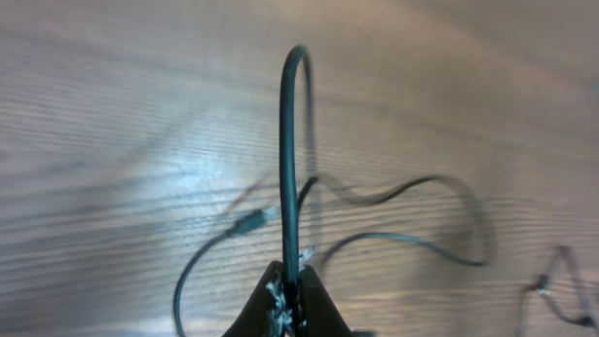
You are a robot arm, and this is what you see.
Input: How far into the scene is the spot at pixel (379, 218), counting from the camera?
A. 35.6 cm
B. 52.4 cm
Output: A
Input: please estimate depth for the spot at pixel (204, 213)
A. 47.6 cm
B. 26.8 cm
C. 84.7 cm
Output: B
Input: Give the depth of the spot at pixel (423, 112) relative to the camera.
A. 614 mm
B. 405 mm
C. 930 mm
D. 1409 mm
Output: B
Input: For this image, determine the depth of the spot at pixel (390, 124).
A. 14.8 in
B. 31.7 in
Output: A
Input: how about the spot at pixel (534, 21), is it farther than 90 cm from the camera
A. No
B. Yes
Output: A
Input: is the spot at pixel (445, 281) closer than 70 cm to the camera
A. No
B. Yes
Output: B
